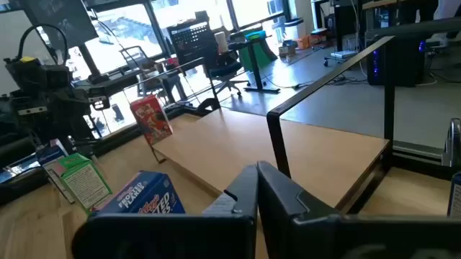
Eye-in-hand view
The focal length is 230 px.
| the box at (82, 180) lateral side vs the fingertips | Left |
| fingertips to the box at (82, 180) along approach axis | 19 centimeters |
| Own-frame vertical TCP shift toward the box at (82, 180) | Down |
